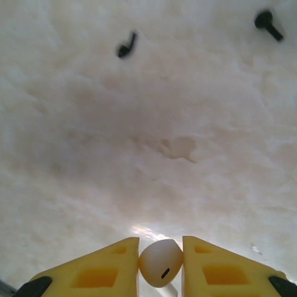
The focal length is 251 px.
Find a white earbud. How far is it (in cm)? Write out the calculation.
Pixel: (161, 260)
Edges: (156, 289), (164, 239)
Size in pixels = √((164 − 156)² + (289 − 239)²) = 51 px
Actual size ≈ 2.0 cm
Depth = focal length × actual size / size in pixels = 251 × 2.0 / 51 = 9.8 cm
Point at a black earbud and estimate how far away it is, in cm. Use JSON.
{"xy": [126, 46], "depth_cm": 28.5}
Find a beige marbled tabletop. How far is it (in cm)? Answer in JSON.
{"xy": [210, 146], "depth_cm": 26.0}
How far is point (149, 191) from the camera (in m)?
0.291
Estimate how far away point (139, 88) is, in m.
0.285
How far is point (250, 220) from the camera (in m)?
0.251
